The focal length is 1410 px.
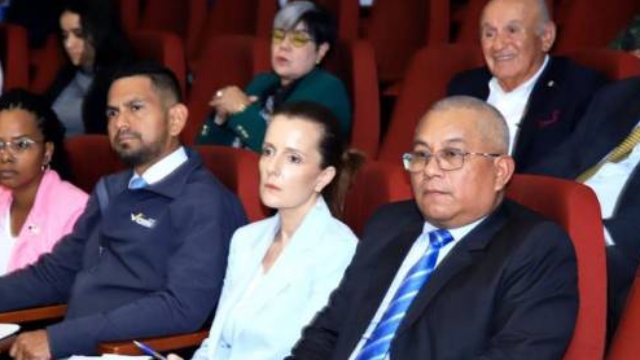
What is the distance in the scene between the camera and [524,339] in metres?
2.24

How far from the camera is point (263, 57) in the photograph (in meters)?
4.15

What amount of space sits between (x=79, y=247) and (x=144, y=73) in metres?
0.45

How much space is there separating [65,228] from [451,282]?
4.54ft

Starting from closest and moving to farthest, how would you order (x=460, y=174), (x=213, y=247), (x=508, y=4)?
(x=460, y=174)
(x=213, y=247)
(x=508, y=4)

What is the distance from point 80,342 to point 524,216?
1.02m

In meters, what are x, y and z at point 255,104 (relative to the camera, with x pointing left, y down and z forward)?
(0.18, -0.21, 3.87)

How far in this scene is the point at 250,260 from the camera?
2.83 m

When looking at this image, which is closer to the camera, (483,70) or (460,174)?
(460,174)

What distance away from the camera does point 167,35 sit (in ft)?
14.5

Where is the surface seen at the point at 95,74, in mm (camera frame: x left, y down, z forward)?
(717, -337, 4472)

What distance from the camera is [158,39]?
175 inches

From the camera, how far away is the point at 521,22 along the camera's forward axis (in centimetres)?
352

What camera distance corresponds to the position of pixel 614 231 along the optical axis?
2723mm

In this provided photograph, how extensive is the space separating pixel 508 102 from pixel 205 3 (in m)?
2.13

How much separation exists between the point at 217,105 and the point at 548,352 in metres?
1.80

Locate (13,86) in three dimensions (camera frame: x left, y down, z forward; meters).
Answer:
(1.10, -0.34, 5.01)

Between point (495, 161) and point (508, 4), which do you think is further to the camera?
point (508, 4)

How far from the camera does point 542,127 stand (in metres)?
3.34

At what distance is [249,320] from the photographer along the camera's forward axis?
2712 millimetres

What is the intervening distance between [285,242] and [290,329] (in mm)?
191

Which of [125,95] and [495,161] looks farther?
[125,95]

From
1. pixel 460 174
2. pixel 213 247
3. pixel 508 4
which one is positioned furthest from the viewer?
pixel 508 4
